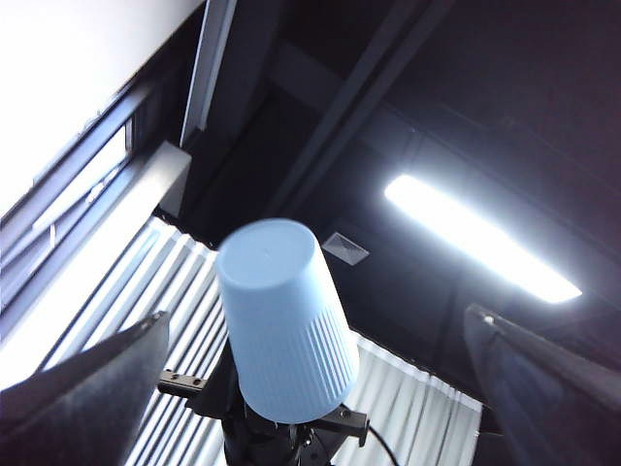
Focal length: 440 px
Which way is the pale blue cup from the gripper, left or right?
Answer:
Left, as far as I can tell.
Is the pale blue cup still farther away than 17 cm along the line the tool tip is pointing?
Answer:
No
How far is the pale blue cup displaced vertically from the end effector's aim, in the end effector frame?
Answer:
7.4 cm down relative to the gripper axis.
